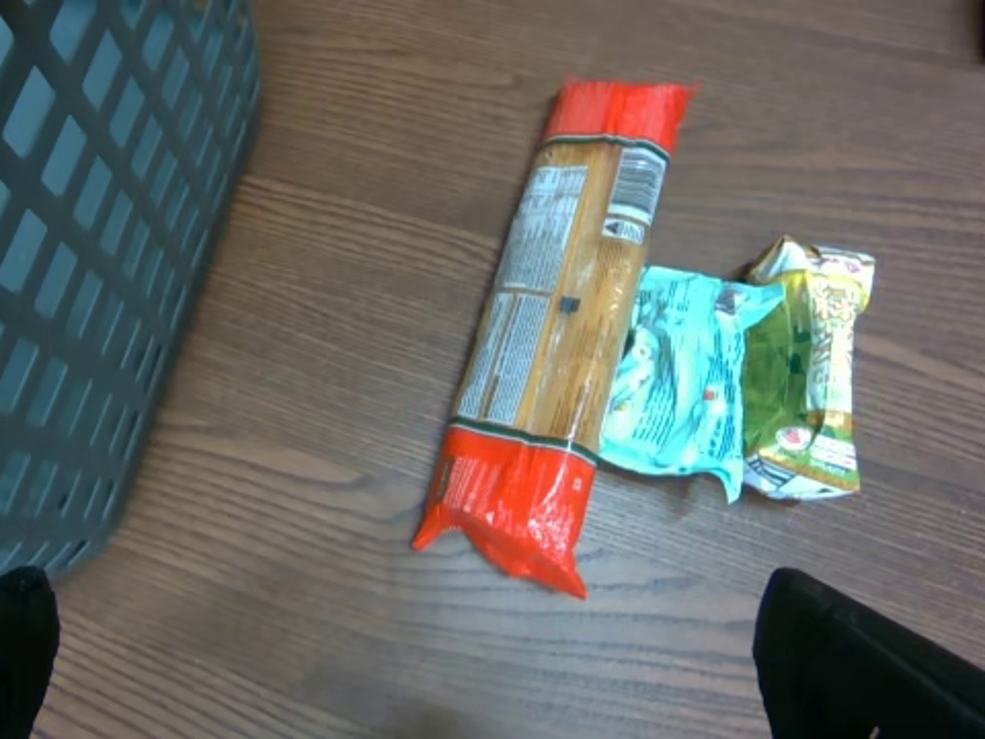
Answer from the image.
The gap between the jaw tips and the long orange-red package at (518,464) is about 23.9cm.
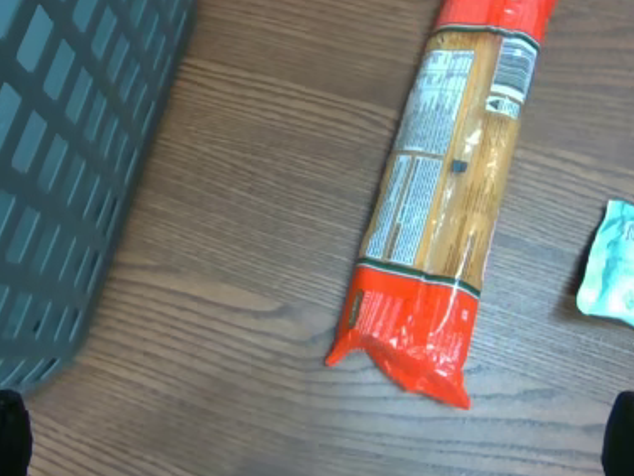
The gap between the jaw tips and the long orange-red package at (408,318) is about 23.9cm.
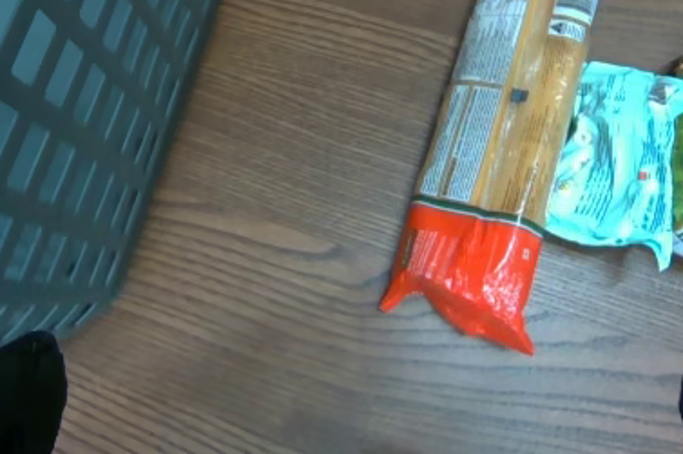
The gap between the jaw tips and the teal packet is about 28.3cm.
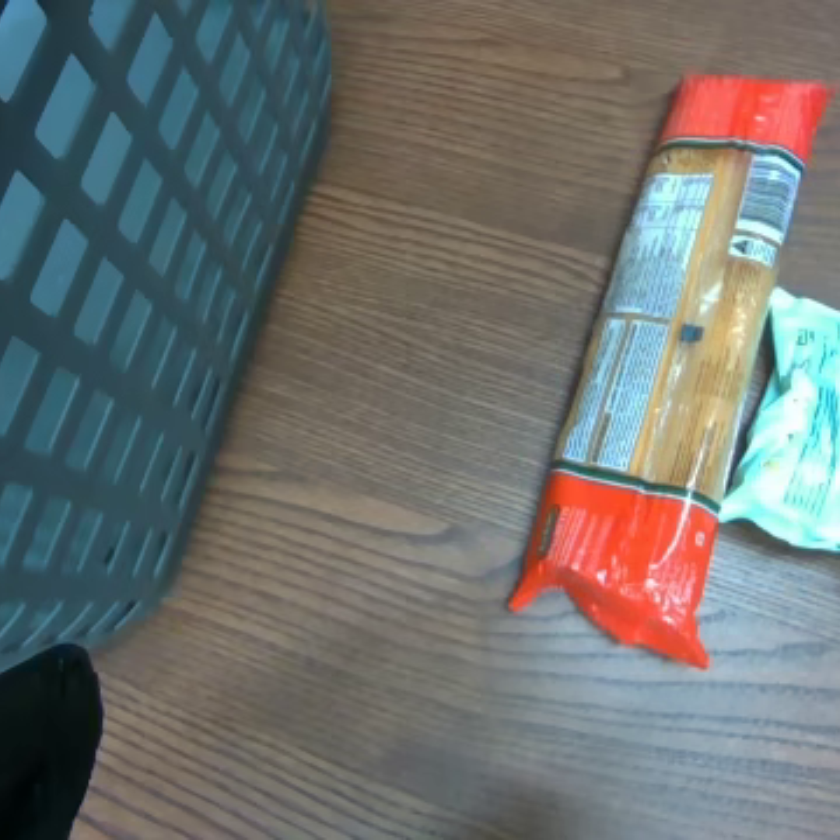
The gap between the jaw tips and the teal packet is about 28.2cm.
